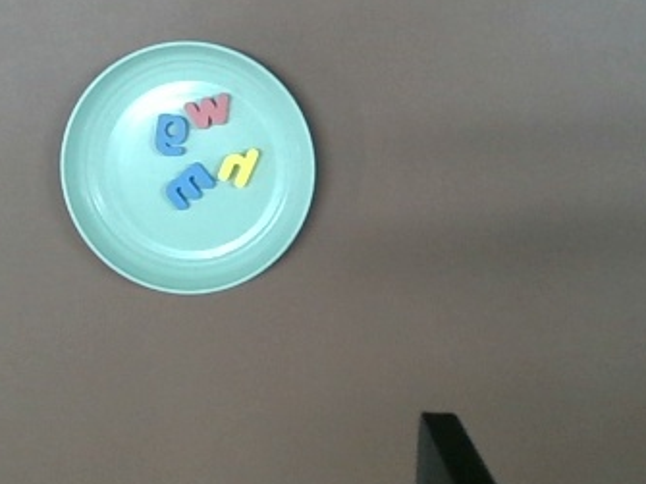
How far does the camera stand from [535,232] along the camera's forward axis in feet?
2.075

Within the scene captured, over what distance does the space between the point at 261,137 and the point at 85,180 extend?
0.145 m

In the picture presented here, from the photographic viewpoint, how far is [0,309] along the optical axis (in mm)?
614

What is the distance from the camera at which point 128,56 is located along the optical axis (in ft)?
1.810

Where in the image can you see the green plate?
(105, 216)

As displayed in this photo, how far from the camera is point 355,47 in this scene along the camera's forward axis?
0.588 metres

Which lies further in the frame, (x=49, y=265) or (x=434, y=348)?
(x=434, y=348)

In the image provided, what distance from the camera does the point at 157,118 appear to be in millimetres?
584

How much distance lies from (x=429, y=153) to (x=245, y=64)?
0.540 feet

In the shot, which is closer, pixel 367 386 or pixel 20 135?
pixel 20 135

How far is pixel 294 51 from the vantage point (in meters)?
0.585

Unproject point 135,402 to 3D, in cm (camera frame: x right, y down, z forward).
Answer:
(-16.0, 13.6, 64.0)

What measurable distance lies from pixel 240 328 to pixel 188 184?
0.130 metres

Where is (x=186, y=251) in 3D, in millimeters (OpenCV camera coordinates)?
(-112, 7, 607)

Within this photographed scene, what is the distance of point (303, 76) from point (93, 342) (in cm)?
28.3

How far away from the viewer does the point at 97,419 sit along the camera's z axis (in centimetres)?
64.1

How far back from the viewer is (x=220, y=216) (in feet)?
1.981

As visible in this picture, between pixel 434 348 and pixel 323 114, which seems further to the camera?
pixel 434 348
